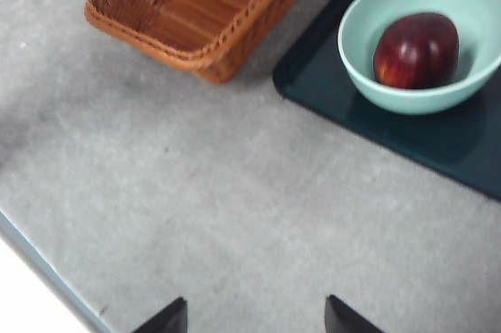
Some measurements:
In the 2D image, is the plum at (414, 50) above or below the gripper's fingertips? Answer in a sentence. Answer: In the 2D image, the plum at (414, 50) is above the gripper's fingertips.
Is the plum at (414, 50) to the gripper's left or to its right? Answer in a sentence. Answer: Relative to the gripper, the plum at (414, 50) is on the right.
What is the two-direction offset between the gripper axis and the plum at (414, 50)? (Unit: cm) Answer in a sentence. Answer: To line the gripper up with the plum at (414, 50) in its own frame, it should move 11.5 centimeters right and 7.6 centimeters up.
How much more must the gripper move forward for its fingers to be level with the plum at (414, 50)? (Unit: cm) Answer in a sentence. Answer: The approach-axis offset between the TCP and the plum at (414, 50) is 21.1 centimeters.
